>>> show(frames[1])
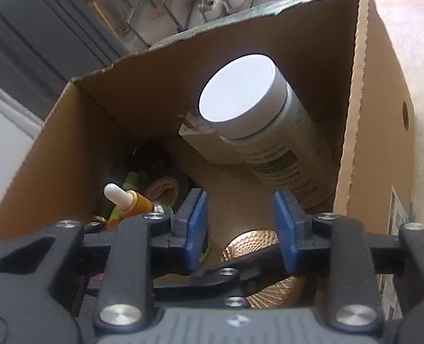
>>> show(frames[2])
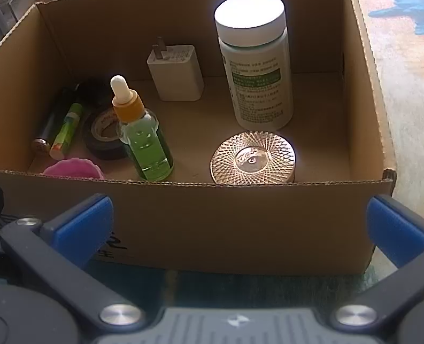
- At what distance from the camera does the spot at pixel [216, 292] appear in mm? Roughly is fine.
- about 281 millimetres
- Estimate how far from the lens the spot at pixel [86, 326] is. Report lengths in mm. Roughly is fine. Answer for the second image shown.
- about 66 millimetres
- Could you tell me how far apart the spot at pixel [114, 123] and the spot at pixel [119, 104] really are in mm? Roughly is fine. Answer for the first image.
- about 38 millimetres
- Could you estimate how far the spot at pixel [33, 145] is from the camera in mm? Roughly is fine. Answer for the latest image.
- about 400 millimetres
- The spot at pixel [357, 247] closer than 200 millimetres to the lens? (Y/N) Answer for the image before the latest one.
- Y
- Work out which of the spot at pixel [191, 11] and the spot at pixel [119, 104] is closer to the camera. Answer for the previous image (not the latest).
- the spot at pixel [119, 104]
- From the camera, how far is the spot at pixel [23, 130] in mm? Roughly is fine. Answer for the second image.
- about 386 millimetres
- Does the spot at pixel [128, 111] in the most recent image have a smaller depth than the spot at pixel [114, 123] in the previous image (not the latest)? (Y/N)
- Y
